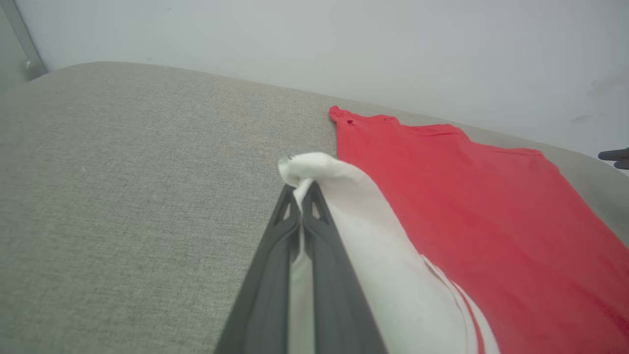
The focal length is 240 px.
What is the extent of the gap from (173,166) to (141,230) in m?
0.063

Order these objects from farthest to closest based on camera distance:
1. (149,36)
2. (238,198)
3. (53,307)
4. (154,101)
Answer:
(149,36) > (154,101) > (238,198) > (53,307)

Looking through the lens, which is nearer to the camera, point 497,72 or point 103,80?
point 103,80

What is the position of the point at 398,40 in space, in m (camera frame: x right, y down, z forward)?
(0.183, -0.274, 0.511)

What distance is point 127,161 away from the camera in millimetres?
206

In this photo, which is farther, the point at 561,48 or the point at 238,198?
the point at 561,48

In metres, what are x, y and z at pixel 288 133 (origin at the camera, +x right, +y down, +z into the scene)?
(-0.028, -0.040, 0.279)

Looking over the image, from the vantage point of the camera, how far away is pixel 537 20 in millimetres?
480

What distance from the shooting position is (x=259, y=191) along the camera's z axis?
0.207m

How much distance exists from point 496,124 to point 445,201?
565 mm

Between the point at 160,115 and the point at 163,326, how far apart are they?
216mm

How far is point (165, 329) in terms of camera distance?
13.0 cm

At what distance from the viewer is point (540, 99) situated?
595mm

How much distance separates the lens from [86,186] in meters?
0.181

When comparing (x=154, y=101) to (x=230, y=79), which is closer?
(x=154, y=101)

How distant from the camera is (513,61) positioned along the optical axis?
1.757 ft

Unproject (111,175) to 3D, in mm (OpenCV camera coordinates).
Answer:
(-165, 6, 193)

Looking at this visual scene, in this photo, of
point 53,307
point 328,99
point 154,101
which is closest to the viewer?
point 53,307

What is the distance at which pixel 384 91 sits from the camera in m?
0.586

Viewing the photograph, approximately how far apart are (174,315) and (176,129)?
0.181m

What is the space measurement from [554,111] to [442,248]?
2.359ft

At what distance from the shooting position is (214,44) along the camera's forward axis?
1.701 feet

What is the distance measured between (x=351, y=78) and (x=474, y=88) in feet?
1.006
